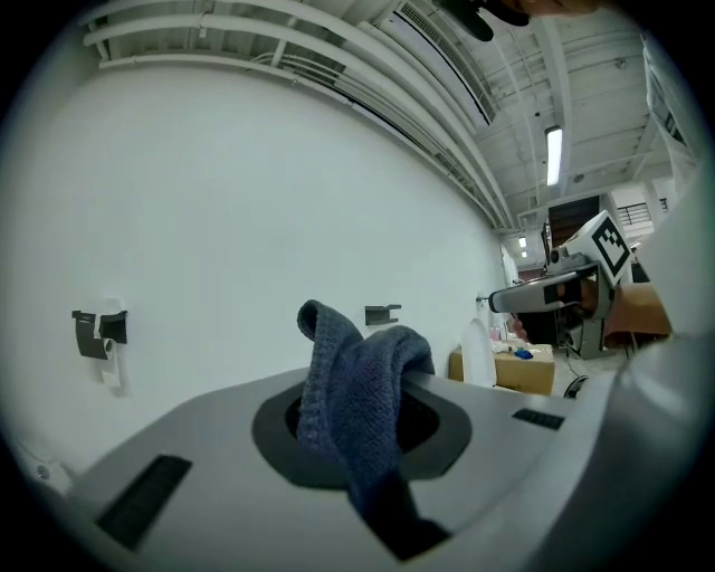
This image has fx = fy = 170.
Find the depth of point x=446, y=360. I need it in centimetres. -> Maybe 123 centimetres.
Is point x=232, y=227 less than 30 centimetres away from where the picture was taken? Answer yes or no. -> No.
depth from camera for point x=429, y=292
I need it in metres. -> Approximately 1.16 metres.
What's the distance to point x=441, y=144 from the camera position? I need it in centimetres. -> I'd estimate 130 centimetres.
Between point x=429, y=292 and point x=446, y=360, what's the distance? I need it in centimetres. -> Approximately 62 centimetres.
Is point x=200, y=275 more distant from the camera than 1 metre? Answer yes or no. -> No.
